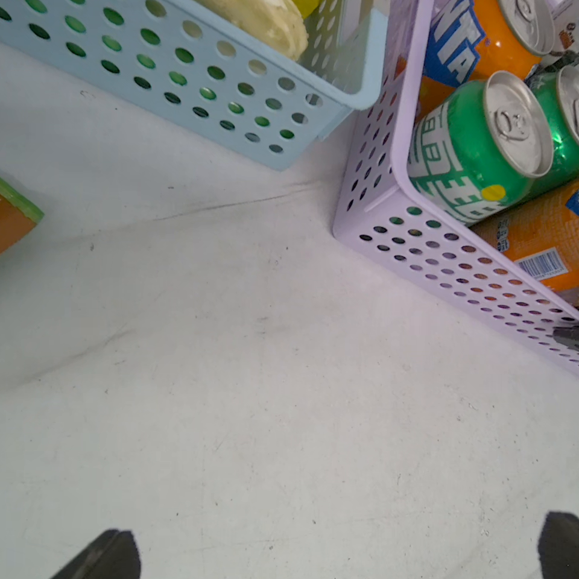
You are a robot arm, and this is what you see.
I'm trying to aim at the lilac basket at column 389, row 222 — tell me the sideways and up/down shift. (in centimeters) No need to be exact.
4 centimetres to the right and 2 centimetres up to line up with the lilac basket at column 389, row 222.
how much sideways and how much vertical for the gripper to target the light blue basket at column 72, row 5
(in centimeters) No need to be exact.
10 centimetres to the left and 12 centimetres up to line up with the light blue basket at column 72, row 5.
In the photo, does the green can at column 482, row 141 appear to the left of the hand? (Y/N)
N
Which vertical adjustment, up or down in the camera picture, aims the jaws straight at the green can at column 482, row 141?
That's a move up.
